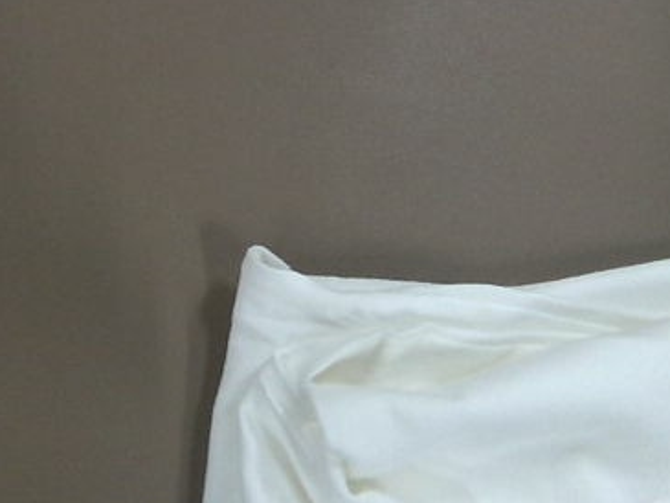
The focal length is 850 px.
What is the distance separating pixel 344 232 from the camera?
27.2cm

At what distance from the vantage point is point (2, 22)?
25.0cm

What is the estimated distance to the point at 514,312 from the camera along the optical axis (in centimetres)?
26.9

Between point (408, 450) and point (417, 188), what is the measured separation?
85 millimetres

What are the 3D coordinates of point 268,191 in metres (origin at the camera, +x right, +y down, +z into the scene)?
(-0.021, -0.019, 0.267)

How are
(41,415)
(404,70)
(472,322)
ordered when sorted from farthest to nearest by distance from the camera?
(404,70) → (472,322) → (41,415)

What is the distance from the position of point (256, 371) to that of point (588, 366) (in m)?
0.098

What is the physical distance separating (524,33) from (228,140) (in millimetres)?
116

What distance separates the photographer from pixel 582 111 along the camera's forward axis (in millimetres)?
308

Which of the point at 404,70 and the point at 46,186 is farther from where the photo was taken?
the point at 404,70

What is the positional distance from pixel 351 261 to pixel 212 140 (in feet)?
0.191

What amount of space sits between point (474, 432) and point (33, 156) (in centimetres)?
15.1

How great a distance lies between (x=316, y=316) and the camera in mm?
250

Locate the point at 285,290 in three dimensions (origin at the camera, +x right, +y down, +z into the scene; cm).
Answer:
(-1.4, 1.1, 24.8)

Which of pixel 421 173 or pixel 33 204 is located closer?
pixel 33 204

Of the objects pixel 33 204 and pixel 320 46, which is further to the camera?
pixel 320 46

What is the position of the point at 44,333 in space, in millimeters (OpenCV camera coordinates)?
(-83, 23, 239)

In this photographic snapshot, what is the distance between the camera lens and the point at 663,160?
0.314 metres

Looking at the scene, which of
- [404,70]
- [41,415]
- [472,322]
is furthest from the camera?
[404,70]

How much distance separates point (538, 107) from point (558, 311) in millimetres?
74

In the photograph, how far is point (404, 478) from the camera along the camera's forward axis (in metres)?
0.245

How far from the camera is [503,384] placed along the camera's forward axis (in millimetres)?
253

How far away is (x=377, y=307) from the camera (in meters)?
0.255
